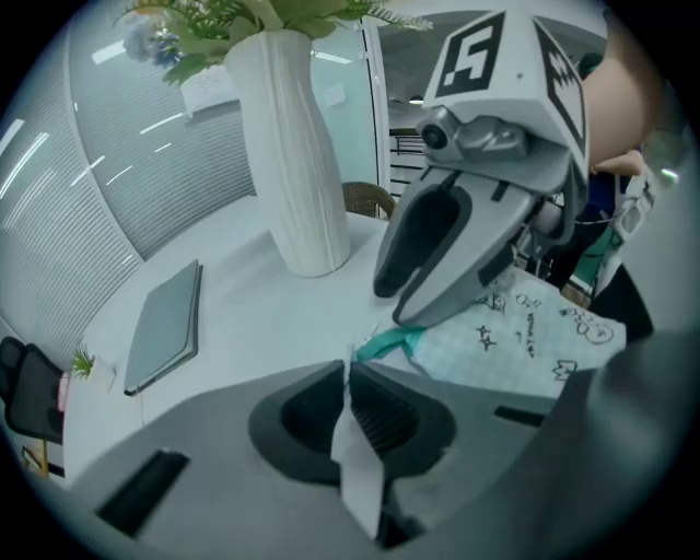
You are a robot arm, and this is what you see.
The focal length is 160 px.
As far as I can tell, the point at 318,219 is 148 mm from the camera.
The camera depth at the point at 290,269 is 200 mm.
Seen from the camera, of the point at 326,245 and the point at 452,322 the further one is the point at 326,245.
The camera sees the point at 236,310 at a depth of 174 mm.
The estimated depth of the point at 354,200 from the camera is 814 mm.
From where the picture was taken, the point at 228,348 is about 139 mm away.
distance from the point at 452,322 to the point at 228,348 is roughly 201 mm
From the point at 236,310 to the point at 290,269 it is 82 mm.
